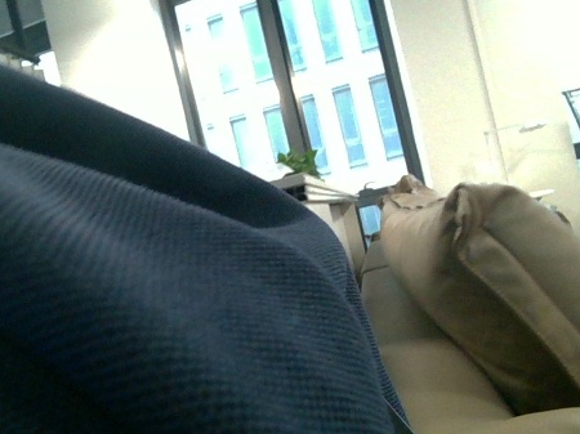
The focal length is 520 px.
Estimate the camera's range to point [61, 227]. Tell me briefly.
6.9 cm or so.
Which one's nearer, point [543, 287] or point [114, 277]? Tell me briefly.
Point [114, 277] is closest.
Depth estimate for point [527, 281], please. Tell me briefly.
I'd say 51.7 cm.
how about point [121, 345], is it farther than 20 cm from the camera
no
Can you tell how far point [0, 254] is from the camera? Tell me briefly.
The depth is 6.5 cm.
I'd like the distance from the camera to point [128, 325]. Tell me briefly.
It's roughly 6.2 cm from the lens.
